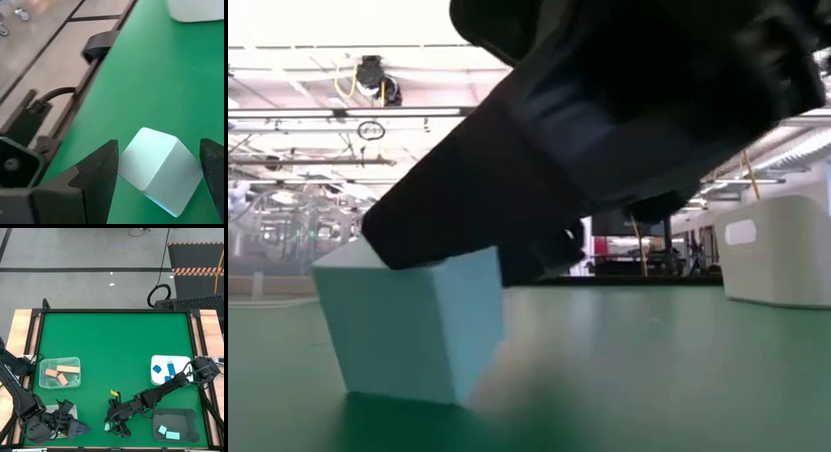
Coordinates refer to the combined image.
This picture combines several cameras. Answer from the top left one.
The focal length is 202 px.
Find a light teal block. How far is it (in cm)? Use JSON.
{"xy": [157, 169], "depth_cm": 9.0}
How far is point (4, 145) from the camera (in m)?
0.12
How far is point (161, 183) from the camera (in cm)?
9.1
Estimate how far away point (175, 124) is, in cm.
12.9
